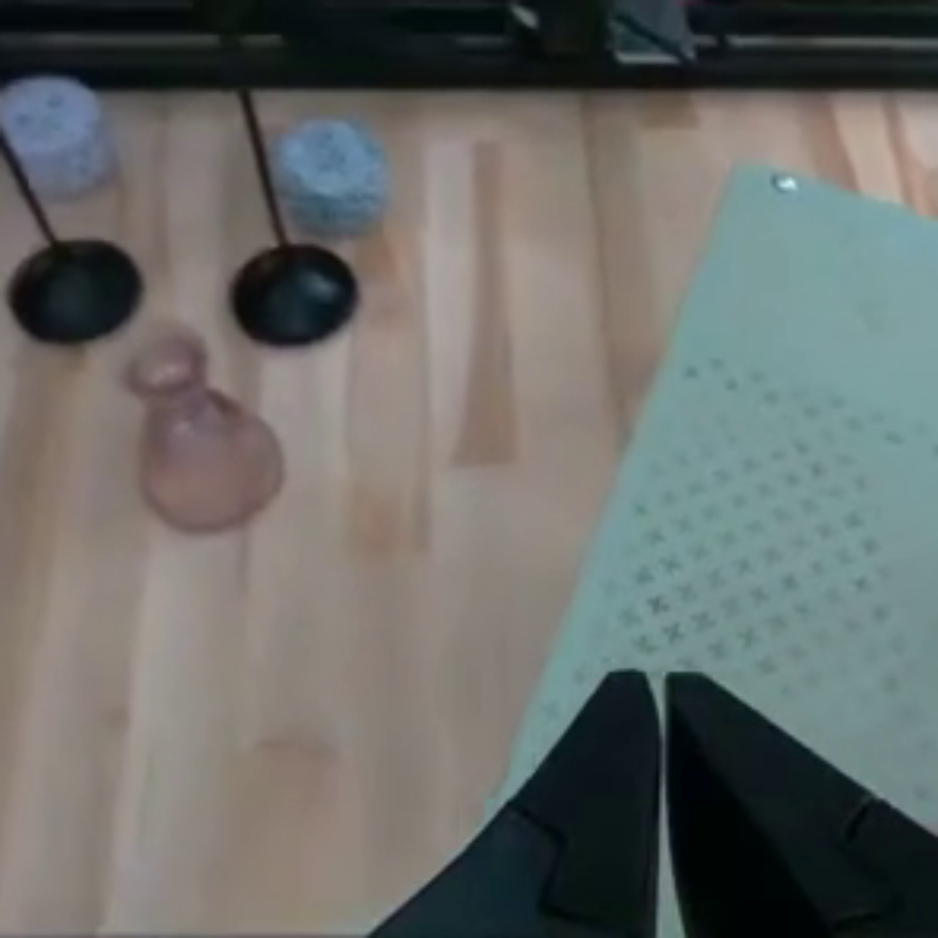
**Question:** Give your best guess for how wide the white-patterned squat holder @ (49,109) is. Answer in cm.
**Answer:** Looks like 5.2 cm.

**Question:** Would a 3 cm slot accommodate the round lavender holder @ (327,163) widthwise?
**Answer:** Nope

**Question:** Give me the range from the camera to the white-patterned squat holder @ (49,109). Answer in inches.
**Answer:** About 22.1 in from the camera.

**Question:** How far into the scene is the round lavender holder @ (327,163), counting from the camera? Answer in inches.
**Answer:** Somewhere near 22.0 in.

